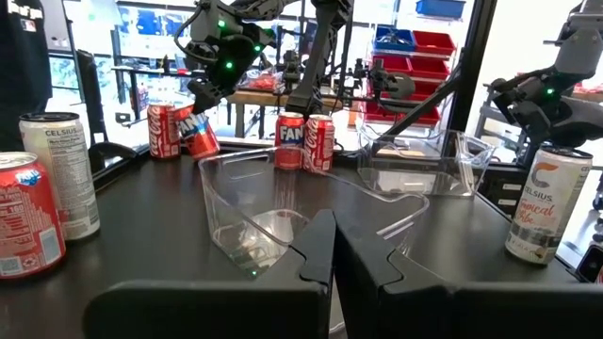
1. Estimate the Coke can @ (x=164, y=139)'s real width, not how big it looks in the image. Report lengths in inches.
2.4 in.
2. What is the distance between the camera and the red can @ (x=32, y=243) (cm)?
31.0 cm.
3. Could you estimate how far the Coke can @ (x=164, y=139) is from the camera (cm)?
69.2 cm.
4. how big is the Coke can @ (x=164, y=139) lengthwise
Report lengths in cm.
12.4 cm.
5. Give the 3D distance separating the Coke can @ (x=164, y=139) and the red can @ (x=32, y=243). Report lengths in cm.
41.1 cm.
